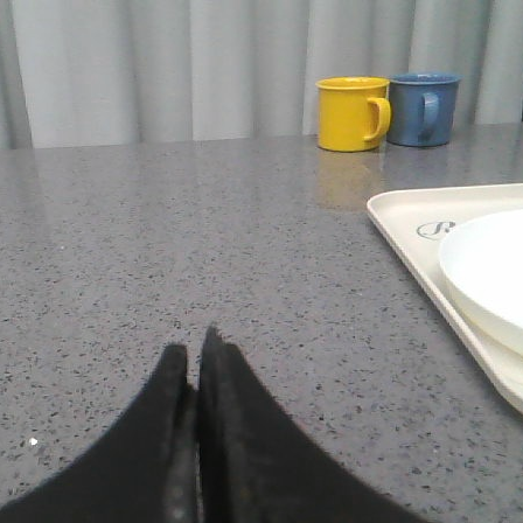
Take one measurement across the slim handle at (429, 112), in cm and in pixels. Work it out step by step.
Actual size ≈ 4.4 cm
Edges: (427, 136), (431, 92)
Apparent size = √((431 - 427)² + (136 - 92)²) = 44 px
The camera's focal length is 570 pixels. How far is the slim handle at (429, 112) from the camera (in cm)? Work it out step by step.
Distance = focal length × actual size / apparent size = 570 × 4.4 / 44 = 57.0 cm
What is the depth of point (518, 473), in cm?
19.6
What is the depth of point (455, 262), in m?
0.322
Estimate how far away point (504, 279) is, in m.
0.319
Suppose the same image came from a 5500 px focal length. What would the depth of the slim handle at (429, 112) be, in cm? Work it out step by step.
Distance = focal length × actual size / apparent size = 5500 × 4.4 / 44 = 550.0 cm
